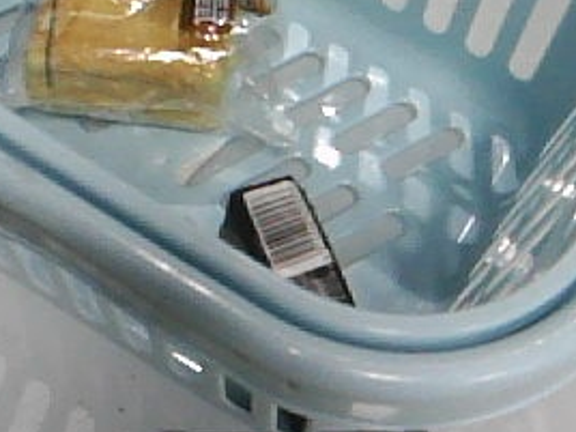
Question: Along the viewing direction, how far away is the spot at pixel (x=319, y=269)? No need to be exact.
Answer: approx. 34 cm

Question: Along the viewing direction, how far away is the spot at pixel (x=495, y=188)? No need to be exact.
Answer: approx. 42 cm

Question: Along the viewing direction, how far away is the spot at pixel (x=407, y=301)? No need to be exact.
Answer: approx. 39 cm

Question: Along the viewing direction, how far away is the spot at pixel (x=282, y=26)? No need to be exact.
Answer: approx. 45 cm

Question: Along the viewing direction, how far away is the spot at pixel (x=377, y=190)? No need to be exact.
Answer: approx. 41 cm

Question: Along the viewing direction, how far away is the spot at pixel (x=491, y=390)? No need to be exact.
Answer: approx. 19 cm

